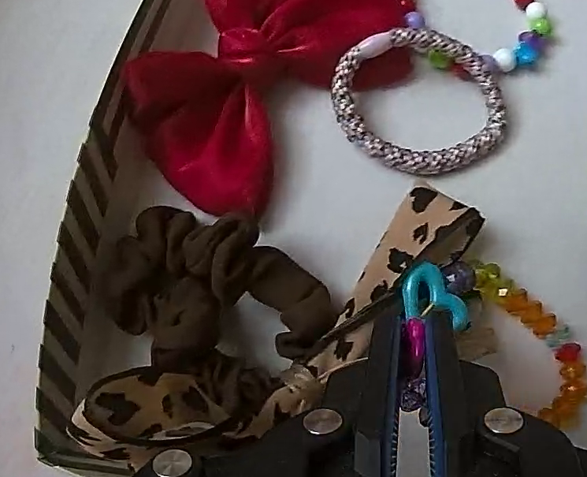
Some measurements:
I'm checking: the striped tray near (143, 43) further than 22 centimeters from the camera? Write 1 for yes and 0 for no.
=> 0
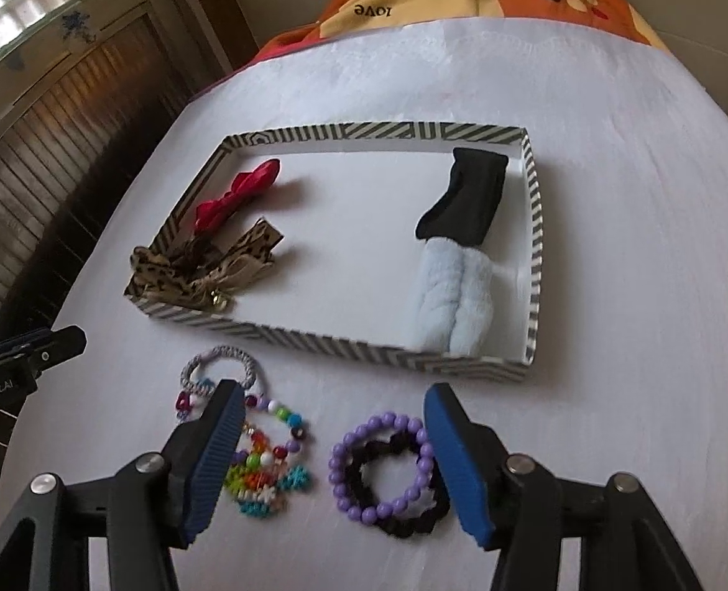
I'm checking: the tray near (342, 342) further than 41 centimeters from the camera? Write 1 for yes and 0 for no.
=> 0
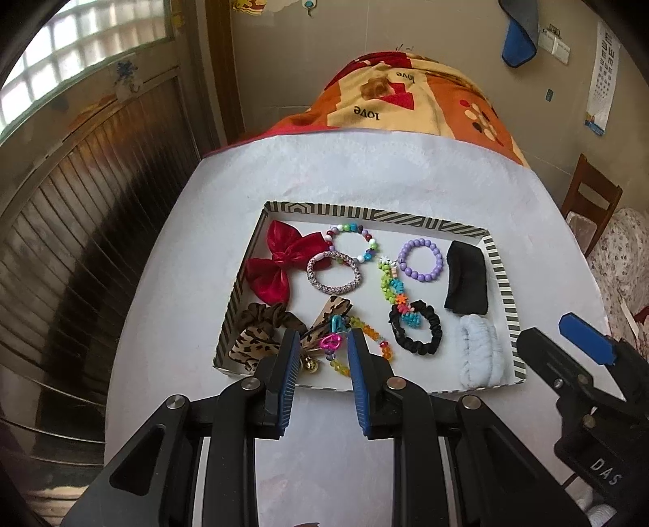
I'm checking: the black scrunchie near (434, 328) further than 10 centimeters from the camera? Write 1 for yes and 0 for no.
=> 1
